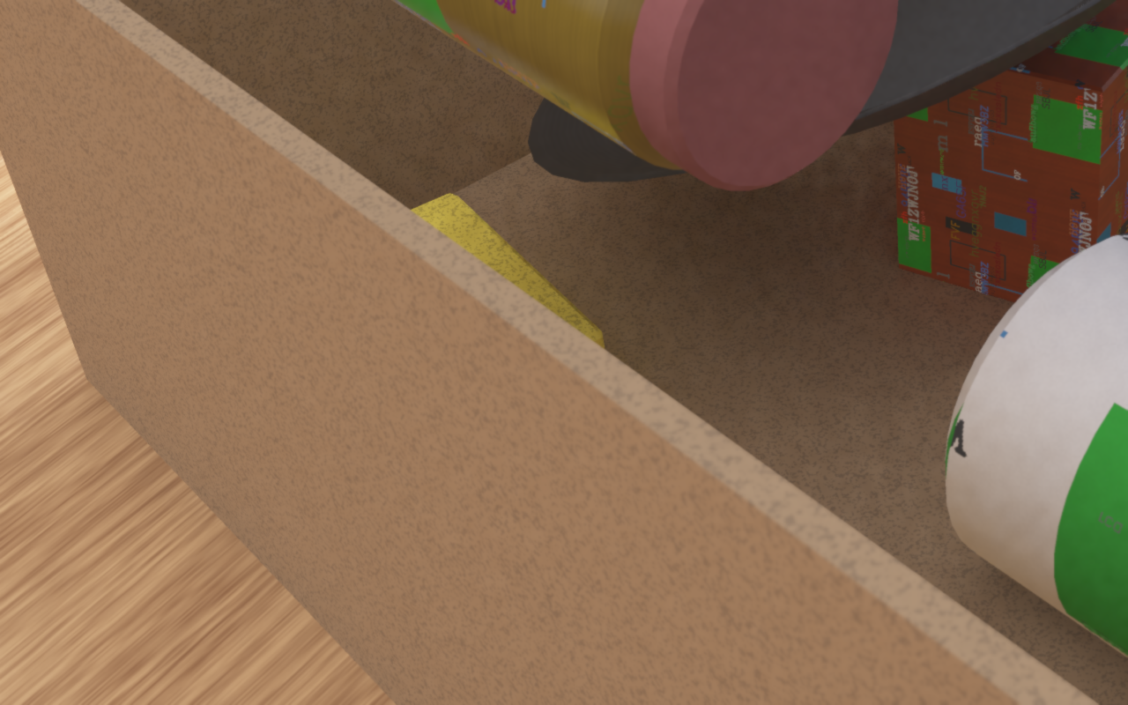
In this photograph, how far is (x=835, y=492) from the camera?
1.650 ft

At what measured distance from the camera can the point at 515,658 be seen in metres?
0.38

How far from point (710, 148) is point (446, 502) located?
9.4 centimetres

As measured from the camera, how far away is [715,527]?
276 millimetres

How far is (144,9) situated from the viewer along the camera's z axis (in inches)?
21.23

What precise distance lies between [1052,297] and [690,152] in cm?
8.9

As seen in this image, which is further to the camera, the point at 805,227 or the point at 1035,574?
the point at 805,227

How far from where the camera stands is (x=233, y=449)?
0.48m

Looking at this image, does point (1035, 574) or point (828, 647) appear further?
point (1035, 574)

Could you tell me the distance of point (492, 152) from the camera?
64.0 cm

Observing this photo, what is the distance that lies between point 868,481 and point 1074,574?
3.89 inches

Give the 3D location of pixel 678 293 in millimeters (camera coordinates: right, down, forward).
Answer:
(34, -18, 579)

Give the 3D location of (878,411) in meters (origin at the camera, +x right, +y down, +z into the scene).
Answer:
(0.086, 0.016, 0.525)

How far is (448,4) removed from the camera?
44.0 centimetres

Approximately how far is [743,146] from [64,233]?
209 mm

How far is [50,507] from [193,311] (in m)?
0.12

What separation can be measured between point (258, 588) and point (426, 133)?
0.581 feet

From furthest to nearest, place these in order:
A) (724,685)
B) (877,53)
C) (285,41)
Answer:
(285,41), (877,53), (724,685)

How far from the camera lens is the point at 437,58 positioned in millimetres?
609

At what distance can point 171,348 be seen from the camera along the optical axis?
486 mm

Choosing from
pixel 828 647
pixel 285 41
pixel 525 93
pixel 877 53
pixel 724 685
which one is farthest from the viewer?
pixel 525 93

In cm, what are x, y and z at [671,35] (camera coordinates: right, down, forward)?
(2.1, -6.3, 38.1)
